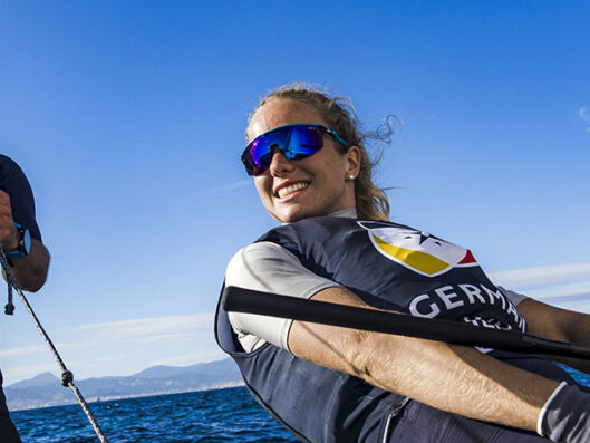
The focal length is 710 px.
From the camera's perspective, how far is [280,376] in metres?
1.57

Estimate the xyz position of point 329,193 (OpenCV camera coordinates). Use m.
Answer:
(0.10, -0.08, 2.04)

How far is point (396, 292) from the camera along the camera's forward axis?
1511mm

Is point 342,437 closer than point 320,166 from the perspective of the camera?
Yes

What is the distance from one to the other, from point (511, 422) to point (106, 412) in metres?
28.9

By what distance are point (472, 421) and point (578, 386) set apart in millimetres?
205

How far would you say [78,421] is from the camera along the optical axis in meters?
21.5

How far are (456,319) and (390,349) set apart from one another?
0.95 ft

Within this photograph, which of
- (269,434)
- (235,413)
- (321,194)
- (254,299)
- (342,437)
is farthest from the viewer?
(235,413)

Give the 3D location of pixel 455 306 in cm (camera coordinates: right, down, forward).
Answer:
(34, 18, 151)

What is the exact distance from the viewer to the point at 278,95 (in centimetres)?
219

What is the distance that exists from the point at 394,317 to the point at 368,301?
347 mm

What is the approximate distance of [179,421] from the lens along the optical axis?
1594 centimetres

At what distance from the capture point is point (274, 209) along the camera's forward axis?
207cm

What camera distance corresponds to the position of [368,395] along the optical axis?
4.71 feet

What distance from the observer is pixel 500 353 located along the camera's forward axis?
147cm

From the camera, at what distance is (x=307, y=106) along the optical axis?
7.10ft

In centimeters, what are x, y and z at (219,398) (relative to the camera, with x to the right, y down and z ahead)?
(-353, 825, 3250)

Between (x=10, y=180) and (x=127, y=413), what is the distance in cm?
2323

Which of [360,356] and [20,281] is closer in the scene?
[360,356]

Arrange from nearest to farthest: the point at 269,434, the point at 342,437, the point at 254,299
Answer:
the point at 254,299 < the point at 342,437 < the point at 269,434

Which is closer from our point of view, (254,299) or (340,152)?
(254,299)

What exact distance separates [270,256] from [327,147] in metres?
0.60
